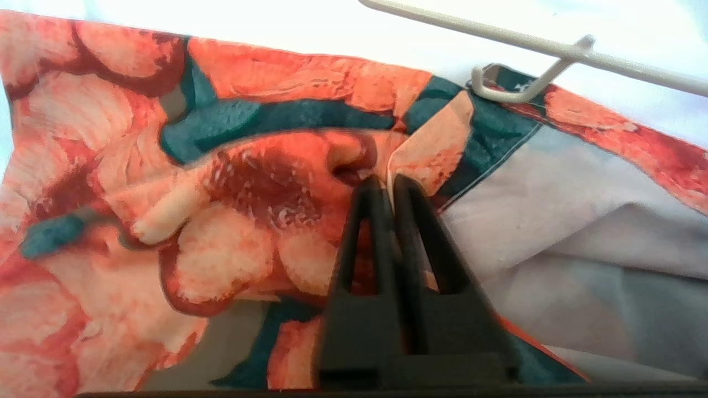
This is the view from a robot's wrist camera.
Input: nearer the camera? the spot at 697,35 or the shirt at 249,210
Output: shirt at 249,210
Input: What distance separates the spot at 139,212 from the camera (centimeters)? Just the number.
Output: 13.0
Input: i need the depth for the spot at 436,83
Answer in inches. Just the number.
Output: 5.4
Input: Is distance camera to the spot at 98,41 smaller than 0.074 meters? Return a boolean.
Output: False
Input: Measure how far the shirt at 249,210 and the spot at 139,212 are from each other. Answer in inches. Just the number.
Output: 1.7
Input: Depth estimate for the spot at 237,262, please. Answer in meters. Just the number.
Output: 0.122
